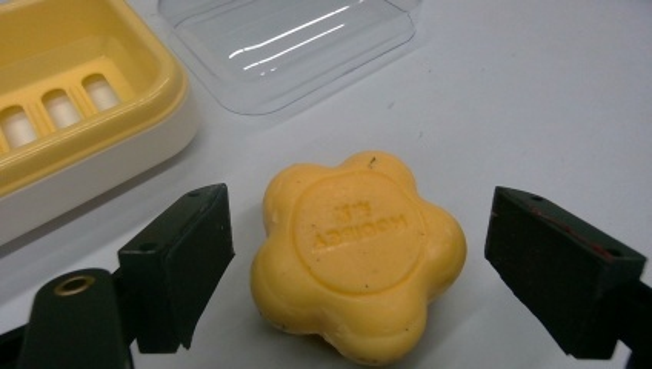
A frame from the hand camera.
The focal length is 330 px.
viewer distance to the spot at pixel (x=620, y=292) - 6.2 cm
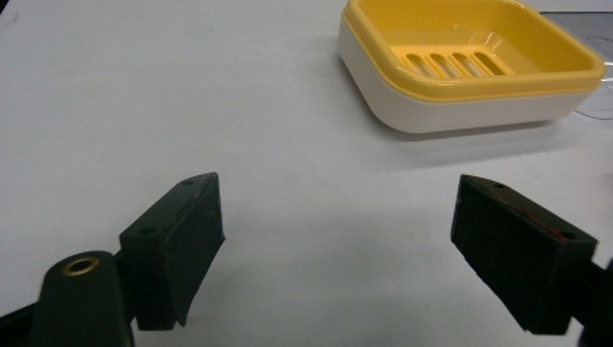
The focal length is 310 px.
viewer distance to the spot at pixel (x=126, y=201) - 12.4 cm
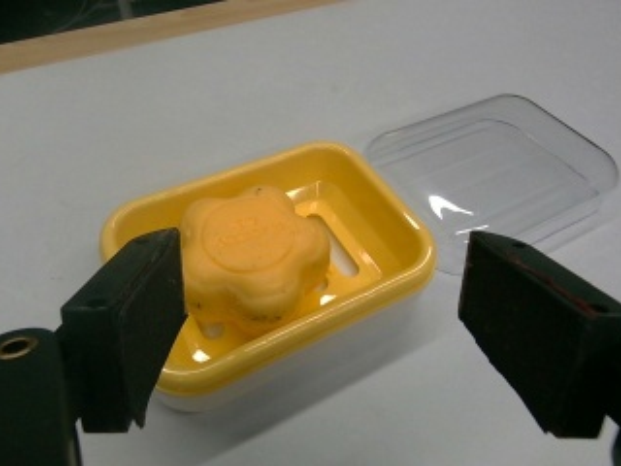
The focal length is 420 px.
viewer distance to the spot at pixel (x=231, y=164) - 25.5 cm
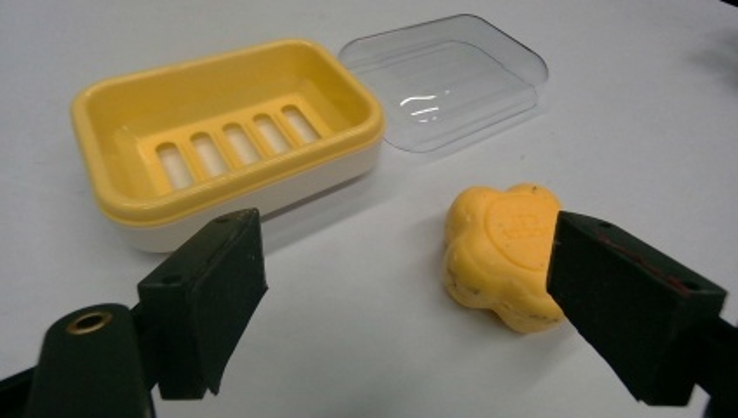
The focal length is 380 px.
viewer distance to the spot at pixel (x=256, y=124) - 21.6 cm
